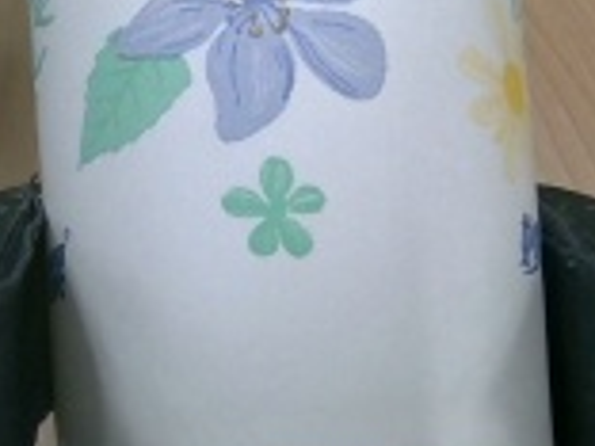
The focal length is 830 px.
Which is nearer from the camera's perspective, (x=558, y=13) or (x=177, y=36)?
(x=177, y=36)

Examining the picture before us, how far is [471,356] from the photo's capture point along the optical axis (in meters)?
0.077

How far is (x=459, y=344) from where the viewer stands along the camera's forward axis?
77 millimetres

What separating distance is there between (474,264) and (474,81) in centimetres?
1.7

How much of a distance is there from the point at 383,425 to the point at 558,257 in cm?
2.6

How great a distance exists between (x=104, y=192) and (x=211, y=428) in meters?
0.024

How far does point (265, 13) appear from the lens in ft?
0.246

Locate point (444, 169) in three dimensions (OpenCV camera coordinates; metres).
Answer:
(0.013, -0.005, 0.078)

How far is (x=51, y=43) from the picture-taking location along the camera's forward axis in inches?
3.28

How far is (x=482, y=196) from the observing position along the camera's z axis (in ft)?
0.262

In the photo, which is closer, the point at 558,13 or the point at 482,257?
the point at 482,257

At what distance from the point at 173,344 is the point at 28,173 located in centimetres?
25.3

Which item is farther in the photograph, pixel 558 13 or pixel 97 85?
pixel 558 13

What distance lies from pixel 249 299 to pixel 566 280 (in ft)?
0.105

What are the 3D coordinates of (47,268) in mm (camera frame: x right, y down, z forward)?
(-26, 5, 83)

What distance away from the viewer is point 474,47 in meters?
0.080

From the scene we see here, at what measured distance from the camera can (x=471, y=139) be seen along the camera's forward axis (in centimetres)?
7.9

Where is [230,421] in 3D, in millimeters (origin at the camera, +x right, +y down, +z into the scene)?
(-6, 17, 74)

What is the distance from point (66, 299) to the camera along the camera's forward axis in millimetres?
82

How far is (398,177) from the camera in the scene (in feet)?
0.249
